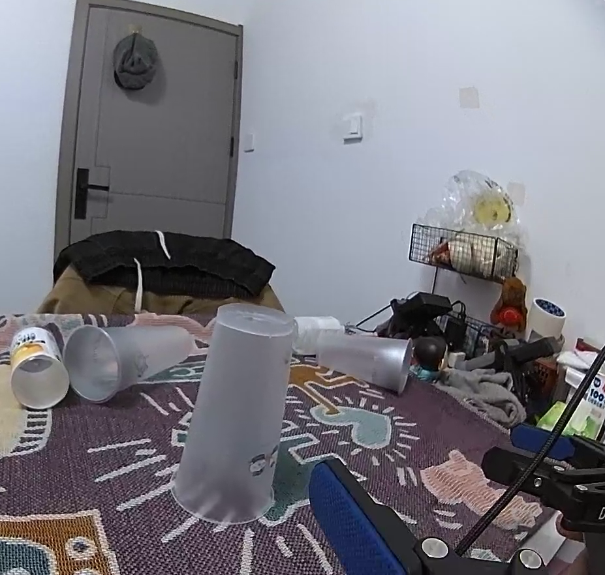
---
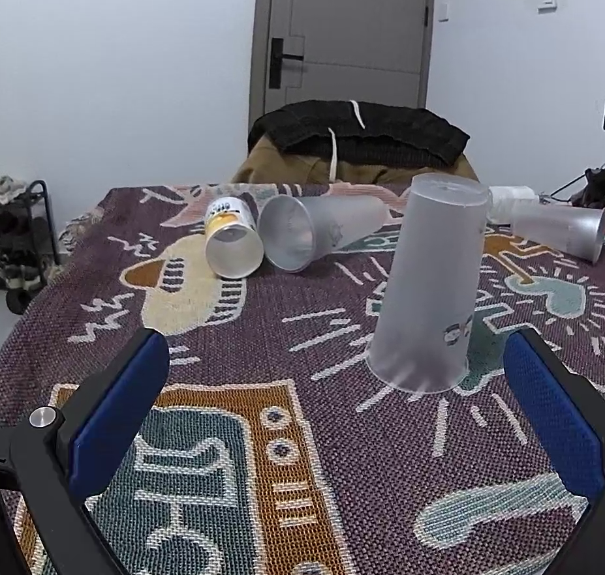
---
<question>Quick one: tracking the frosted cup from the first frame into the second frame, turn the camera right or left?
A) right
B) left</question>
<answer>A) right</answer>
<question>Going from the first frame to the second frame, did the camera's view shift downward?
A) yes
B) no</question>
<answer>A) yes</answer>
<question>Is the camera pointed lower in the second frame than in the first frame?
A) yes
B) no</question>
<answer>A) yes</answer>
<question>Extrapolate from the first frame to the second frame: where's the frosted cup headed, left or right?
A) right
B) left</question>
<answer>A) right</answer>
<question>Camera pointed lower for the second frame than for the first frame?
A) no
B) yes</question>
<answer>B) yes</answer>
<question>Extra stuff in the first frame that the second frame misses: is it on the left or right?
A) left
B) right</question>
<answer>B) right</answer>
